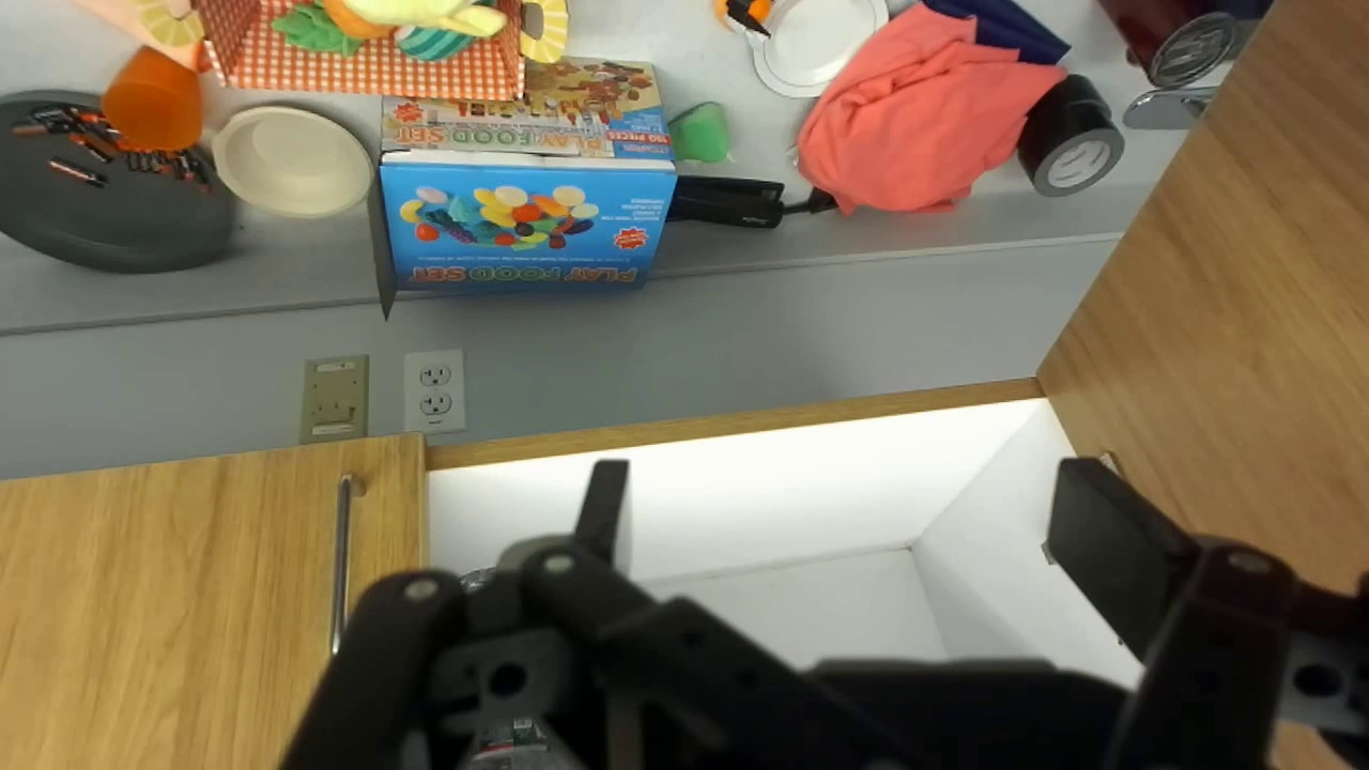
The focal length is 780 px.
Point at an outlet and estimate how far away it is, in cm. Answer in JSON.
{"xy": [434, 370], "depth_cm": 91.8}
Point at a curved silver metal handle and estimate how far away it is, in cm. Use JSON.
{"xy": [344, 484], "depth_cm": 43.6}
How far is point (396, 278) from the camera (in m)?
0.83
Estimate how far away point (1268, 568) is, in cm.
11.3
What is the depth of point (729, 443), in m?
0.53
